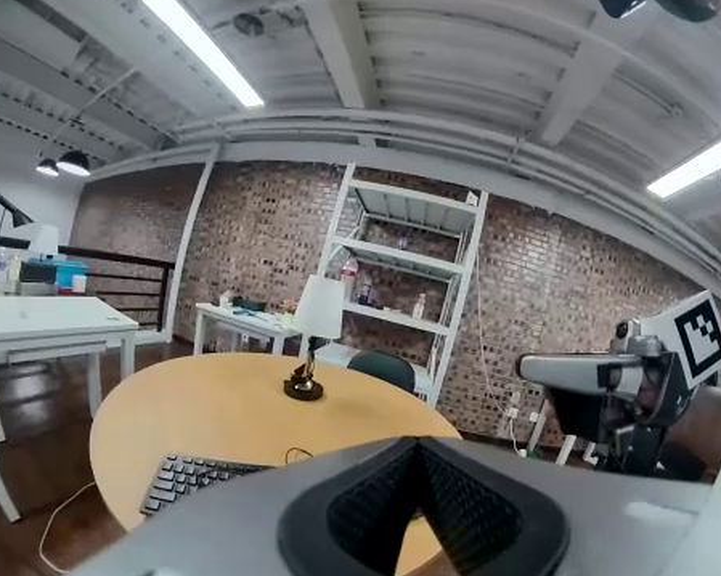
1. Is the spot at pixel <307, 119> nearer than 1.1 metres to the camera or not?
no
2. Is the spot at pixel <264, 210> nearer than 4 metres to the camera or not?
yes
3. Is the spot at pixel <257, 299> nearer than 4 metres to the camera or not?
yes
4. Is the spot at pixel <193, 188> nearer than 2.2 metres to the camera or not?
no
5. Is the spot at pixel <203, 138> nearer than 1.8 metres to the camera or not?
no
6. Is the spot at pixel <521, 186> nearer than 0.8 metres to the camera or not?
no
